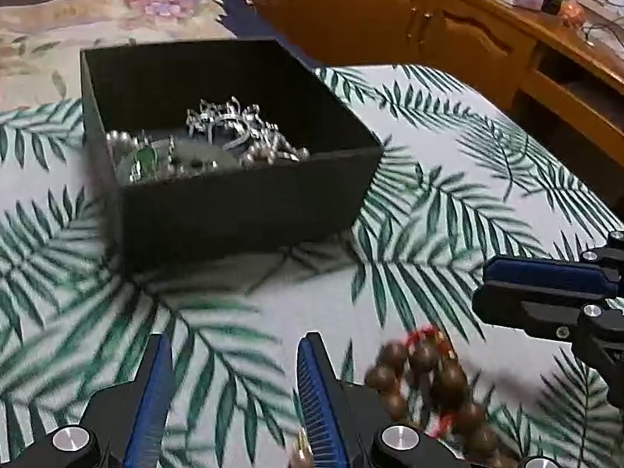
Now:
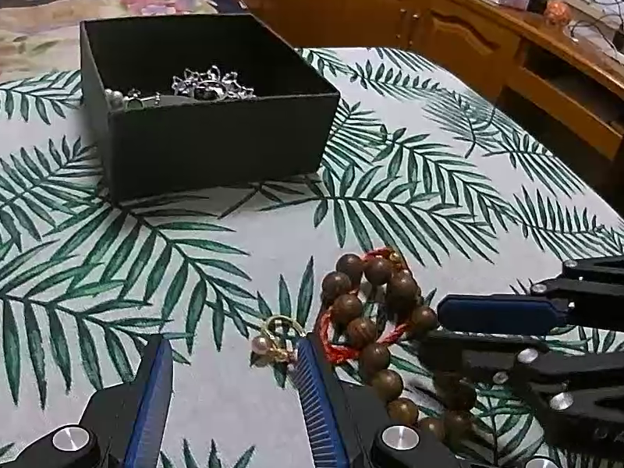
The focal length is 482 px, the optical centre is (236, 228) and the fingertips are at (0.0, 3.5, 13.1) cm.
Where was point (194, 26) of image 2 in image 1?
[209, 53]
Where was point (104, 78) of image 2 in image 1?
[106, 120]
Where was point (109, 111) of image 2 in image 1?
[114, 168]
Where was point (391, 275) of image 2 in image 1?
[439, 366]
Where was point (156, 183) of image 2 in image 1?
[172, 250]
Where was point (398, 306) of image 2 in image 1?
[444, 397]
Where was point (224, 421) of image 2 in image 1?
out of view
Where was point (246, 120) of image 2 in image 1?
[277, 183]
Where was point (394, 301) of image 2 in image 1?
[440, 392]
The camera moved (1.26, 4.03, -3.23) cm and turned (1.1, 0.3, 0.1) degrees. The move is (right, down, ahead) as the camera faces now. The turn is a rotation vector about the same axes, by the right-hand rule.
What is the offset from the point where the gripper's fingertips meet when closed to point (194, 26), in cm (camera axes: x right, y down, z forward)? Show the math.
Match in image 1: (209, 53)
Lens distortion: too large to triangulate
Depth by eye ~ 32.1 cm
Right of the camera ~ -3.0 cm
Down from the camera ~ -14.4 cm
Offset = (right, down, depth) - fingertips = (-3.0, -14.4, 32.1) - (0.0, 3.5, 13.1) = (-3.0, -17.9, 19.0) cm
Between the fingers? no
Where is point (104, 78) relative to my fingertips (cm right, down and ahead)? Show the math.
Match in image 1: (106, 120)
Lens distortion: too large to triangulate
Depth by eye ~ 31.4 cm
Right of the camera ~ -9.2 cm
Down from the camera ~ -10.4 cm
Offset = (right, down, depth) - fingertips = (-9.2, -10.4, 31.4) - (0.0, 3.5, 13.1) = (-9.2, -13.9, 18.3) cm
Between the fingers? no
